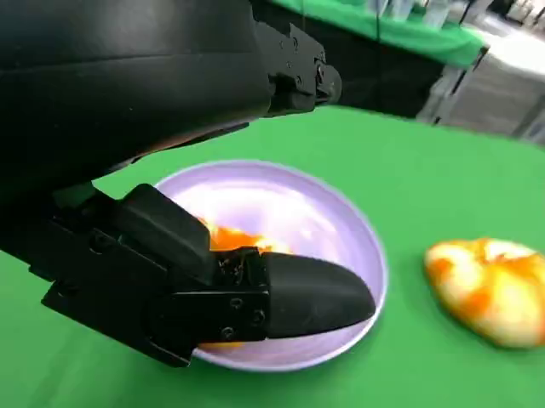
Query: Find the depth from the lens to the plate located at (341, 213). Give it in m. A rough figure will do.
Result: Approx. 0.30 meters.
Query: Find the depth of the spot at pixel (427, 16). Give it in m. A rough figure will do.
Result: Approx. 0.84 meters.
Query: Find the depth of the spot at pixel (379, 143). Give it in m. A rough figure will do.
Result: Approx. 0.47 meters.
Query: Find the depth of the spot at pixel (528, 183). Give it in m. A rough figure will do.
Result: Approx. 0.46 meters.
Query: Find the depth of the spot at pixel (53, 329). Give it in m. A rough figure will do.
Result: Approx. 0.20 meters.
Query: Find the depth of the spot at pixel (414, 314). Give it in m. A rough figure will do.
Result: Approx. 0.26 meters.
